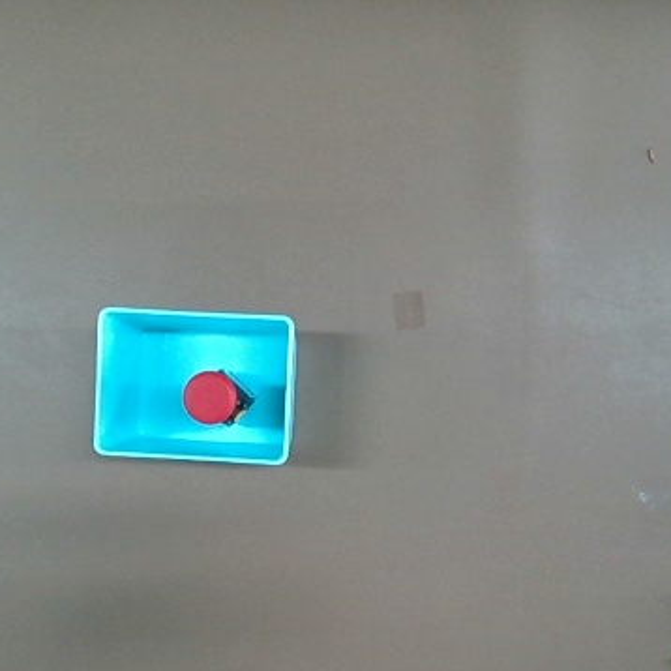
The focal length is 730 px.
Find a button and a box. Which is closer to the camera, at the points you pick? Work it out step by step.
Button: pixel (208, 400), depth ≈ 51.3 cm
Box: pixel (135, 385), depth ≈ 57.7 cm
Depths: 51.3 < 57.7
Closer to the camera: button
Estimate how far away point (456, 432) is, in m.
0.588
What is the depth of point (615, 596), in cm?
58.9
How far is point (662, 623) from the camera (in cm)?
58.9
